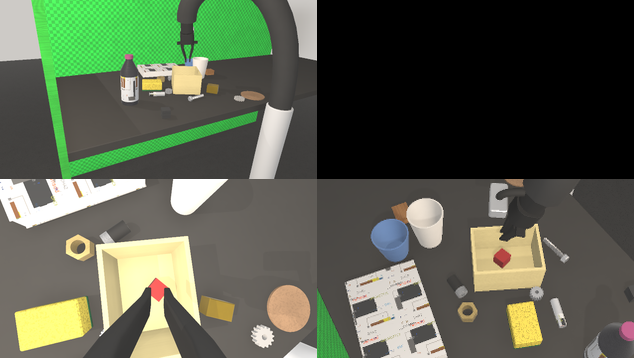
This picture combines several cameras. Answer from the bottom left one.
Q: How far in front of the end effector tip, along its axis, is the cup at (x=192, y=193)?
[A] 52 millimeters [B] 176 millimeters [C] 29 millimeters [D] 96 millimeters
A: D
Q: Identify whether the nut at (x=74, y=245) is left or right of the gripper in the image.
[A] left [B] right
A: A
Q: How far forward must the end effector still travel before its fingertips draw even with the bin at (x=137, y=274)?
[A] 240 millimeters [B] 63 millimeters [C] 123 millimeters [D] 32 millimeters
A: C
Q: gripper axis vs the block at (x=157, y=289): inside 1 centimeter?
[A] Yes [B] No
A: B
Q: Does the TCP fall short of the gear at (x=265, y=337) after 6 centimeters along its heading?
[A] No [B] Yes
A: B
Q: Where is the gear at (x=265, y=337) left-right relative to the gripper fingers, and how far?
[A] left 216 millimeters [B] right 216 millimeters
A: B
